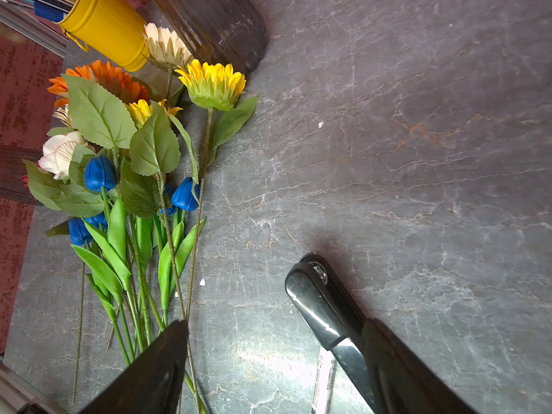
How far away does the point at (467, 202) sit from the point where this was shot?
approximately 8.2 inches
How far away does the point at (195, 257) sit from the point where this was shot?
approximately 12.1 inches
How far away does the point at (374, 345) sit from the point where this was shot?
approximately 3.4 inches
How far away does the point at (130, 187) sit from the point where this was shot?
approximately 11.5 inches
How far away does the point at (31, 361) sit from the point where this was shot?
approximately 17.6 inches
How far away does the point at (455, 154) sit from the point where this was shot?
approximately 8.5 inches
